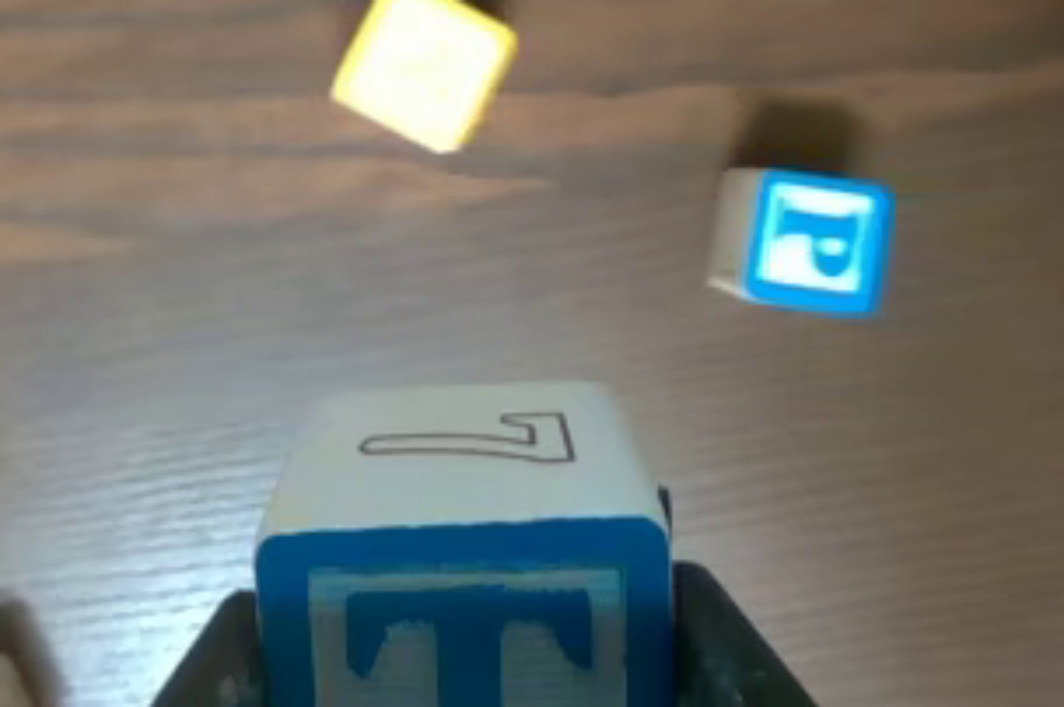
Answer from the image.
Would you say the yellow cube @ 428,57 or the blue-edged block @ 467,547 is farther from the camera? the yellow cube
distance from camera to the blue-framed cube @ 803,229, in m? 0.256 m
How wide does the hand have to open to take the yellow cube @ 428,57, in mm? 31 mm
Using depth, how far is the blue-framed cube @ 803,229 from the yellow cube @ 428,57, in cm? 9.2 cm
